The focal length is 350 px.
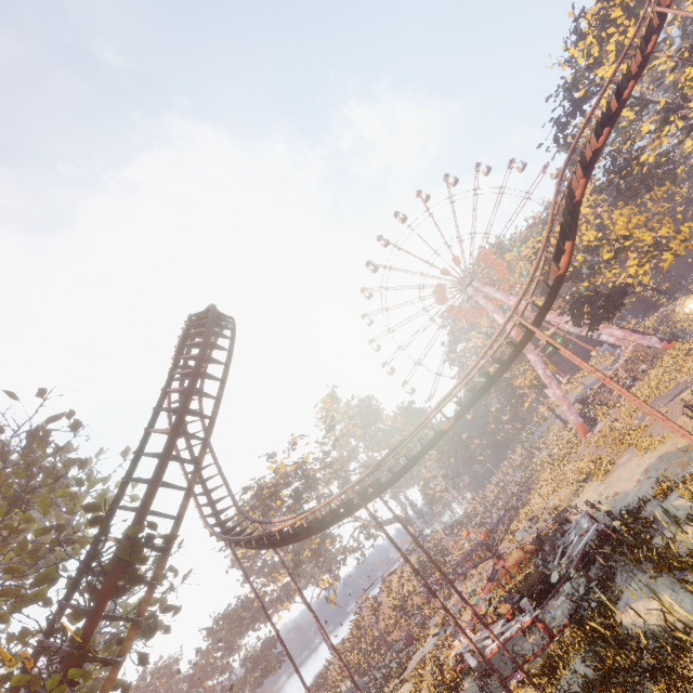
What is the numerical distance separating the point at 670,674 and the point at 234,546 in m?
17.4

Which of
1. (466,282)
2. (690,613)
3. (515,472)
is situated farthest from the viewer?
(515,472)

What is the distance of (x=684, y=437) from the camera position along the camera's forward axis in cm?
1254

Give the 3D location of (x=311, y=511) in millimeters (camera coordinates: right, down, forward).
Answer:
(-1600, 7510, 15758)

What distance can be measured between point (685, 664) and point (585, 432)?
43.4m

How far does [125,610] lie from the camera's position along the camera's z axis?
1272 cm

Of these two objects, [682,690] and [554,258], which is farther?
[554,258]

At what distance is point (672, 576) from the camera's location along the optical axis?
1183cm

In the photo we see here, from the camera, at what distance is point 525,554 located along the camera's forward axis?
78.0ft

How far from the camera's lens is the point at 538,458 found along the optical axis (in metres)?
62.8

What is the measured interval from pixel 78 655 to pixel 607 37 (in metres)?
62.6

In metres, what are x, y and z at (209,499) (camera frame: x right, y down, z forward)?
(-9.07, 10.14, 22.94)

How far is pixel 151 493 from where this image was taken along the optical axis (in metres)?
11.2

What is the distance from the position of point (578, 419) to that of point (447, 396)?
41.9 metres

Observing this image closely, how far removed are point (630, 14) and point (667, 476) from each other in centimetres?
5142

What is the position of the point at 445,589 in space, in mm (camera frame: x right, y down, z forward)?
(10472, 25695, 36625)

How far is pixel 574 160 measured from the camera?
44844 mm

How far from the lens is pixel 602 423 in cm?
4434

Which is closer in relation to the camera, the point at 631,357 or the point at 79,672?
the point at 79,672

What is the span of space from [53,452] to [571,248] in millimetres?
22722

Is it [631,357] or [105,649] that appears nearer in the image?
[105,649]

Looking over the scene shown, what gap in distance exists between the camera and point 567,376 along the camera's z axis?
168ft

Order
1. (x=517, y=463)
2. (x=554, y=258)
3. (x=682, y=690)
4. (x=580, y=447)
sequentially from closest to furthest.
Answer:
1. (x=682, y=690)
2. (x=554, y=258)
3. (x=580, y=447)
4. (x=517, y=463)
